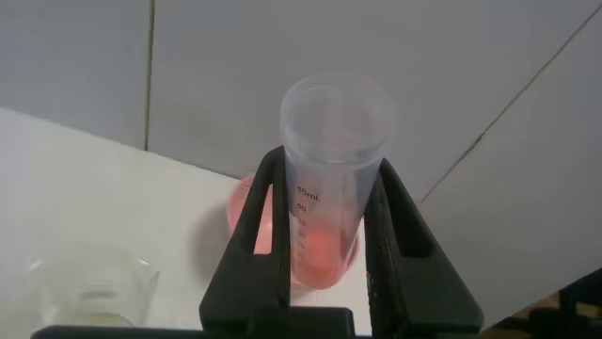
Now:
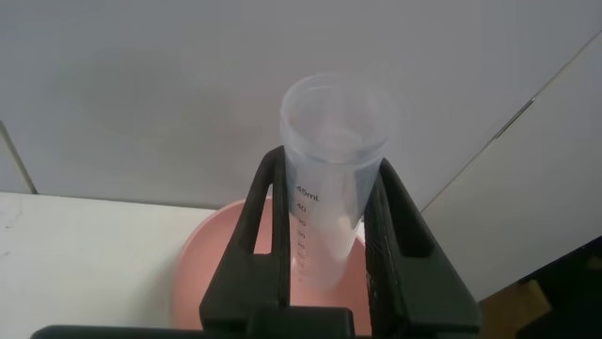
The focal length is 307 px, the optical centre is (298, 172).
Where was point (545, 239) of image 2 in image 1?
[522, 273]
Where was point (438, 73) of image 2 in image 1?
[413, 110]
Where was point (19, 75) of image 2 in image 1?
[173, 77]
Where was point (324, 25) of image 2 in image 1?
[342, 72]
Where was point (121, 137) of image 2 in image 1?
[213, 121]
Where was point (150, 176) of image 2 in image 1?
[221, 151]
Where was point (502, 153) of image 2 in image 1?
[468, 178]
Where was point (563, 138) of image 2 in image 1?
[515, 173]
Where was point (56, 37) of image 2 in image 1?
[200, 60]
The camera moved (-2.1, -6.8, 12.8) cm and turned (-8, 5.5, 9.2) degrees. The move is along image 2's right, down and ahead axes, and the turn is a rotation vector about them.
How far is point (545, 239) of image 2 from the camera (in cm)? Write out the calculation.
In image 1: (522, 273)
Lens distortion: small
Without the rotation = (522, 273) rotated by (8, -5.5, -9.2) degrees = (483, 192)
Parallax in x = 483 − 545 = -62 px
Pixels from centre = 483 − 298 = 185 px
Depth = (focal length × move right − pixels from centre × move ahead) / parallax = (307 × (-2.1) − 185 × 12.8) / (-62) = (-644.7 − 2368) / (-62) = -3012.7 / (-62) = 48.6 cm
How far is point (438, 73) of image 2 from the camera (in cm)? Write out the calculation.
In image 1: (413, 110)
Lens distortion: small
Without the rotation = (413, 110) rotated by (8, -5.5, -9.2) degrees = (370, 51)
Parallax in x = 370 − 438 = -68 px
Pixels from centre = 370 − 298 = 72 px
Depth = (focal length × move right − pixels from centre × move ahead) / parallax = (307 × (-2.1) − 72 × 12.8) / (-68) = (-644.7 − 921.6) / (-68) = -1566.3 / (-68) = 23.0 cm
